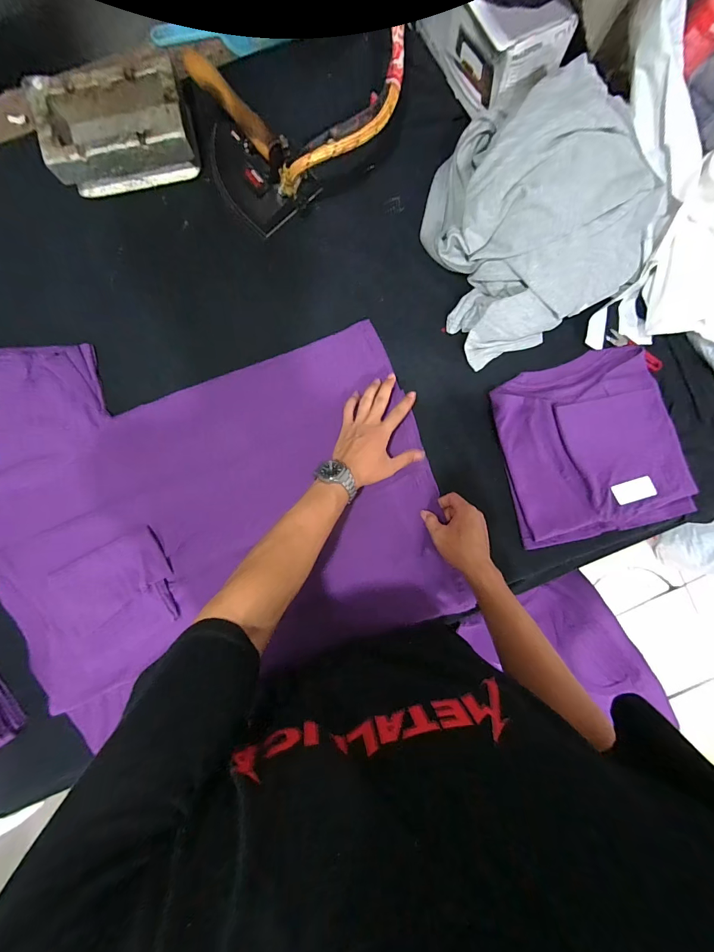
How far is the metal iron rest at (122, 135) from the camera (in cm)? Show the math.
Edge pixels: (38, 145), (185, 115)
Physical size ~ 24.2 cm
Size in pixels = sqrt((185 - 38)**2 + (145 - 115)**2) = 150 px
Focal length ~ 360 px
Depth = focal length * physical size / size in pixels = 360 * 24.2 / 150 = 58.1 cm
